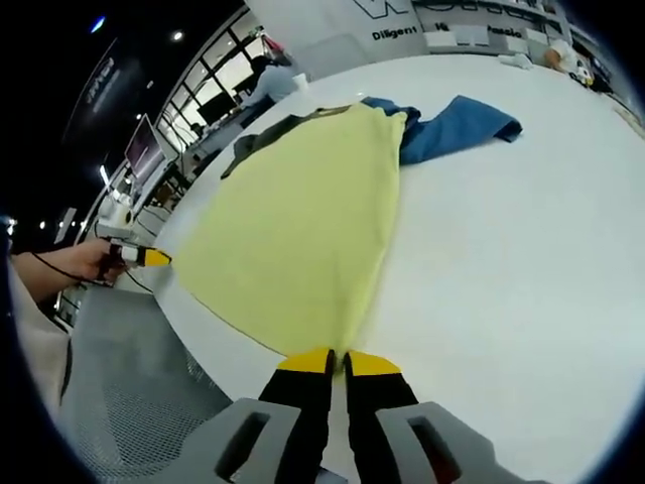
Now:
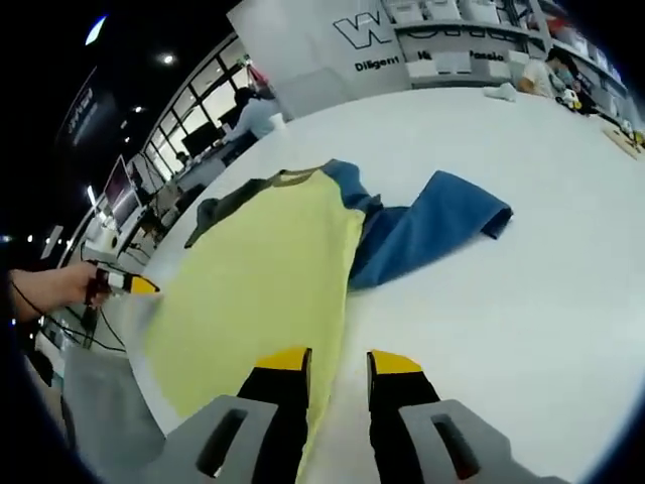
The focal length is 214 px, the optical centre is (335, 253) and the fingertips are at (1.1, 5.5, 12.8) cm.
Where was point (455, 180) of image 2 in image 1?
[474, 102]
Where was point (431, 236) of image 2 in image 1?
[459, 132]
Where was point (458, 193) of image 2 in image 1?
[477, 109]
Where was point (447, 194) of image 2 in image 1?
[469, 109]
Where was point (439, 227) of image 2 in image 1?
[465, 128]
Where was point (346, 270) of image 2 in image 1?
[396, 149]
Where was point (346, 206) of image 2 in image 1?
[389, 115]
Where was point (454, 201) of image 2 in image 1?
[474, 114]
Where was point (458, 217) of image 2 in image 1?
[477, 123]
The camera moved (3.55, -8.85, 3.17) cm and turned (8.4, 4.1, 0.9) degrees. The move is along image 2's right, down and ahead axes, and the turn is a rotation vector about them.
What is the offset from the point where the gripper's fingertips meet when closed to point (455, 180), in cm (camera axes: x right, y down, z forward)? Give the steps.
Match in image 1: (474, 102)
Lens distortion: too large to triangulate
Depth ≈ 17.2 cm
Right of the camera ≈ 11.4 cm
Down from the camera ≈ -7.0 cm
From the fingertips = (right, down, depth) - fingertips = (11.4, -7.0, 17.2) - (1.1, 5.5, 12.8) = (10.3, -12.5, 4.4) cm
Between the fingers? no
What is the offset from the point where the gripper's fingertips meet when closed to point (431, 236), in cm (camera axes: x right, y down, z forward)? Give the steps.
Match in image 1: (459, 132)
Lens distortion: too large to triangulate
Depth ≈ 16.6 cm
Right of the camera ≈ 8.0 cm
Down from the camera ≈ -1.4 cm
From the fingertips = (right, down, depth) - fingertips = (8.0, -1.4, 16.6) - (1.1, 5.5, 12.8) = (6.9, -6.9, 3.8) cm
Between the fingers? no
